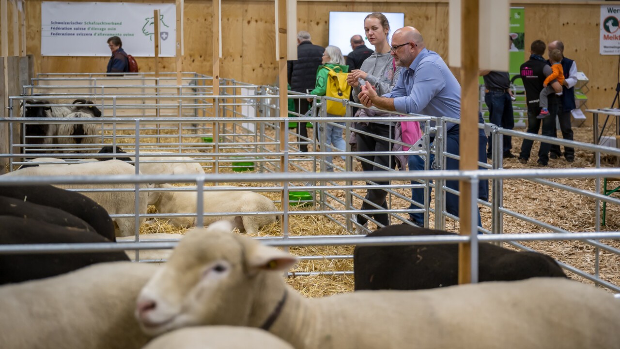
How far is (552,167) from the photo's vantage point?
1023 cm

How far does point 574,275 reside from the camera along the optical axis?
5.17m

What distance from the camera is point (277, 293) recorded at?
2287 millimetres

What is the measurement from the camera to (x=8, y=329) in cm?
206

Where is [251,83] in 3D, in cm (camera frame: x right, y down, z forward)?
(-143, -224, 1605)

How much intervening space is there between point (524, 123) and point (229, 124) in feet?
23.7

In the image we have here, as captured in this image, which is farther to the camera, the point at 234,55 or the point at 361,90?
the point at 234,55

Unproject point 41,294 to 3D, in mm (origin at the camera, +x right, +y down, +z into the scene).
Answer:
(-892, 400, 2174)

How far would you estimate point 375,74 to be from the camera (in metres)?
6.41

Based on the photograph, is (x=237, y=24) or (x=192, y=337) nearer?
(x=192, y=337)

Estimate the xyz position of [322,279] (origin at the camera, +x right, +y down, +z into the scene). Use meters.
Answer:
(0.09, 0.77, 4.83)

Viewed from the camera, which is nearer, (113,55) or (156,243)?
(156,243)

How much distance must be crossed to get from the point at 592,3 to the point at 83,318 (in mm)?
17665

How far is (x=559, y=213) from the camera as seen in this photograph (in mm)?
7672

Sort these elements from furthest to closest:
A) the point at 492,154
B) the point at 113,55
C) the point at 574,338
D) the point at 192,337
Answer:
the point at 113,55 > the point at 492,154 > the point at 574,338 > the point at 192,337

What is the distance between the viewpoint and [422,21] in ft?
54.5

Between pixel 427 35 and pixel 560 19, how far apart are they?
3580 millimetres

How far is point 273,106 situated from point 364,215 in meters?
3.60

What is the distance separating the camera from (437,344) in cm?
220

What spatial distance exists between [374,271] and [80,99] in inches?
344

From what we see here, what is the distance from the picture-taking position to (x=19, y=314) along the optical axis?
2.10 meters

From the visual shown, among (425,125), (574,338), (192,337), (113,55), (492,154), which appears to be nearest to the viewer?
(192,337)

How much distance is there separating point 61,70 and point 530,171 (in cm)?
1485
